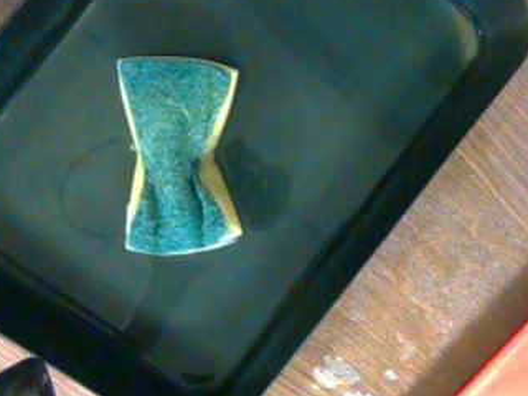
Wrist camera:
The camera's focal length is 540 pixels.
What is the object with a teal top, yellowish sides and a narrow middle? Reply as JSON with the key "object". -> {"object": "sponge"}
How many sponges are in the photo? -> Just one
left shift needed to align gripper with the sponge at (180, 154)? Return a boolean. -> True
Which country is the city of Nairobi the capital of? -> Kenya
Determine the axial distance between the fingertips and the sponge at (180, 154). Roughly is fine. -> Along the gripper's pointing direction, the sponge at (180, 154) lies ahead of the fingertips by 16cm.
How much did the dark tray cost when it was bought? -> The photo can't show what the tray cost.
